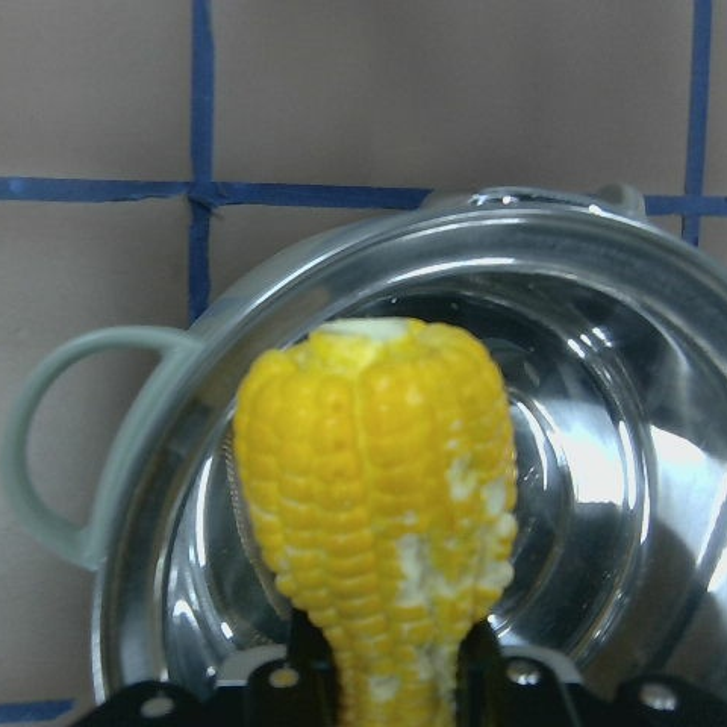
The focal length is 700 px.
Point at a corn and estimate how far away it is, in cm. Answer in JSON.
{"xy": [374, 439], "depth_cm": 10.7}
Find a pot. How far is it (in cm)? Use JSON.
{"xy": [667, 594], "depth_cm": 28.0}
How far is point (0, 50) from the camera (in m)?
0.298
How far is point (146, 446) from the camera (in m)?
0.193
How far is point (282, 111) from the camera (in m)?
0.317
